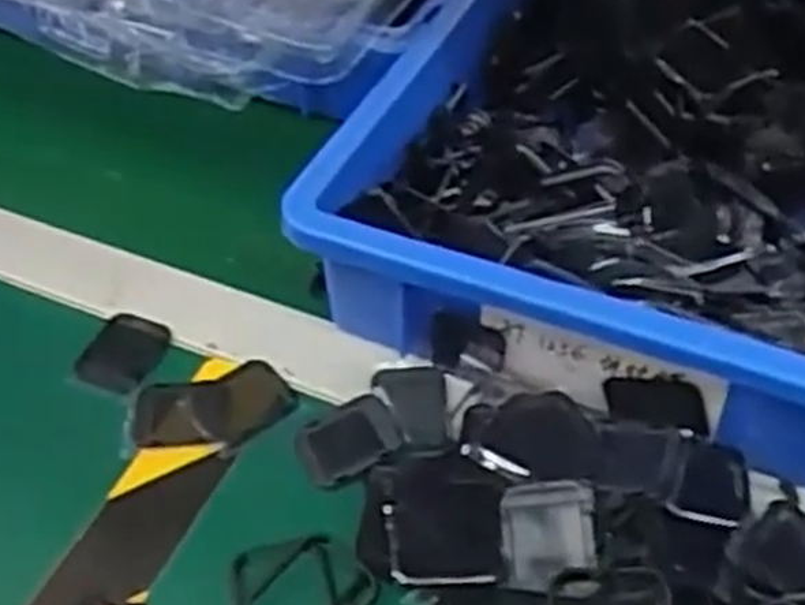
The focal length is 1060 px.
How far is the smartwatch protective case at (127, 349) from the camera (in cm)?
49.0
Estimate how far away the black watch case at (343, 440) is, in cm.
44.5
